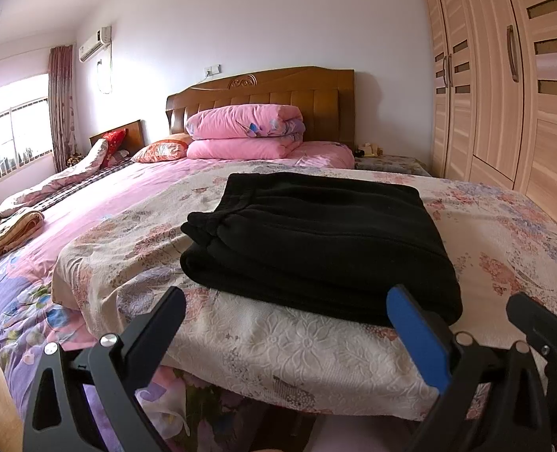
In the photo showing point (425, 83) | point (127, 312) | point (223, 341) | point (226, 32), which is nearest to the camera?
point (223, 341)

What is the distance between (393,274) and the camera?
0.607 feet

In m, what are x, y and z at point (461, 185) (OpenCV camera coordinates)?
(0.491, -0.107, 0.516)

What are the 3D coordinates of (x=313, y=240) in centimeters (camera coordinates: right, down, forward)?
(3.2, 1.3, 22.3)

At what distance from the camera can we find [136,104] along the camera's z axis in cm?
231.2

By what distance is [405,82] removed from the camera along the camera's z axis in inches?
55.26

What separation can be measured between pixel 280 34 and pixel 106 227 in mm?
1936

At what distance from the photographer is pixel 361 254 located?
203 millimetres

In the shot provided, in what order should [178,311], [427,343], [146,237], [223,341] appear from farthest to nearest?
[146,237], [223,341], [178,311], [427,343]

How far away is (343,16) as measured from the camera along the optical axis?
4.258 feet

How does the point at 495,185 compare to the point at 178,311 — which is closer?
the point at 178,311

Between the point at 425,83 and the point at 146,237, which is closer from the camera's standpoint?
the point at 146,237

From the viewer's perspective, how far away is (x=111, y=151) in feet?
8.147

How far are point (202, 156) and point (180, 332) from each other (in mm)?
1397

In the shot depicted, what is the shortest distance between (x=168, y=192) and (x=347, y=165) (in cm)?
102.8

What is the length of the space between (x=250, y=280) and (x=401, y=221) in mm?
184

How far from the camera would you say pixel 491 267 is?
23.7 centimetres

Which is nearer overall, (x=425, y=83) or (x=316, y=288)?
(x=316, y=288)

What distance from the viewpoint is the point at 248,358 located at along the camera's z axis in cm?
19.2

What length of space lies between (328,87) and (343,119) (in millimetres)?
267

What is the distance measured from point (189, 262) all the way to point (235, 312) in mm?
83

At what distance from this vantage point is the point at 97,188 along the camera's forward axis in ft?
3.879

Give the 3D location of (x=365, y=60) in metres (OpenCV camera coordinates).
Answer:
(0.643, -1.236, 1.432)
